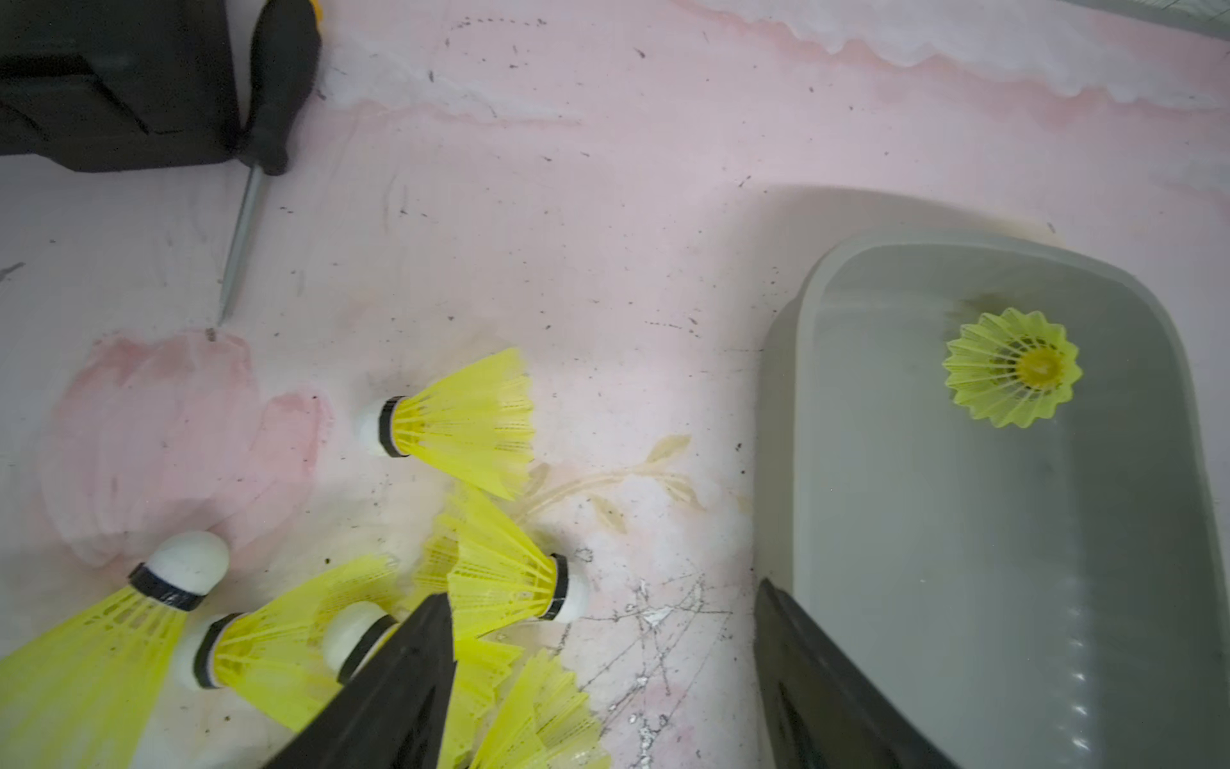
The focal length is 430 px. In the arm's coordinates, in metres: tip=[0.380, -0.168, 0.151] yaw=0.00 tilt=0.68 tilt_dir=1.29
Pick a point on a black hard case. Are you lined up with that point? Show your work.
Black hard case: pixel (113, 79)
Spot straight below the gripper: (550, 526)
Gap right in the image ≈ -0.169 m
Gap up in the image ≈ 0.161 m
Image right, in the arm's axes = (cos(yaw), sin(yaw)) = (cos(0.00), sin(0.00)) = (1.000, 0.000)
Image up, in the arm's axes = (-sin(yaw), cos(yaw)) = (0.000, 1.000)
Move = gap right × image right + gap up × image up = -0.169 × (1.000, 0.000) + 0.161 × (0.000, 1.000) = (-0.169, 0.161) m
New position = tip + move = (0.380, -0.168) + (-0.169, 0.161) = (0.211, -0.007) m
Distance to move = √((-0.169)² + 0.161²) = 0.233 m
Lined up (within 0.02 m)? 0.233 ≥ 0.02, so no
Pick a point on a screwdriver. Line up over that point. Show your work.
Screwdriver: pixel (265, 100)
Spot straight below the gripper: (550, 526)
Gap right in the image ≈ -0.140 m
Gap up in the image ≈ 0.188 m
Image right, in the arm's axes = (cos(yaw), sin(yaw)) = (cos(0.00), sin(0.00)) = (1.000, 0.000)
Image up, in the arm's axes = (-sin(yaw), cos(yaw)) = (0.000, 1.000)
Move = gap right × image right + gap up × image up = -0.140 × (1.000, 0.000) + 0.188 × (0.000, 1.000) = (-0.140, 0.188) m
New position = tip + move = (0.380, -0.168) + (-0.140, 0.188) = (0.240, 0.020) m
Distance to move = √((-0.140)² + 0.188²) = 0.234 m
Lined up already (within 0.02 m)? 0.234 ≥ 0.02, so no
